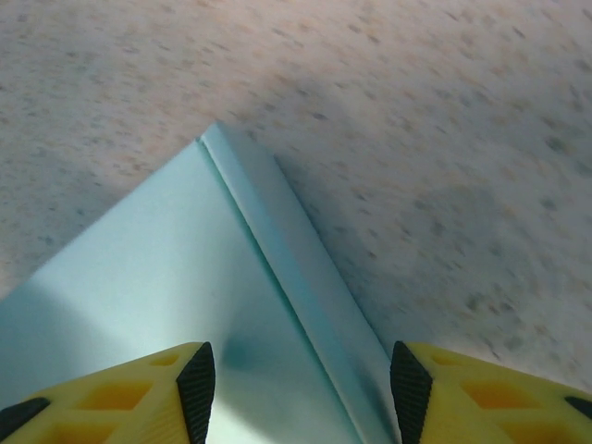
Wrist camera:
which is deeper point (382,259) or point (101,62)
Between point (101,62) and point (382,259), the one that lies farther from the camera is point (101,62).
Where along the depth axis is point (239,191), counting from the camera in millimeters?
Point (239,191) is at a depth of 96 millimetres.
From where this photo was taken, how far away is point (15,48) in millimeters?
Point (15,48) sits 191 millimetres from the camera.
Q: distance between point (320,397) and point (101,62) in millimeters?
As the crow flies, point (320,397) to point (101,62) is 174 millimetres.
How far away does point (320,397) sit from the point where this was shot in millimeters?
Point (320,397) has a depth from the camera of 91 millimetres.
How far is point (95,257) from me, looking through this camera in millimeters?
The distance from the camera to point (95,257) is 114 millimetres.
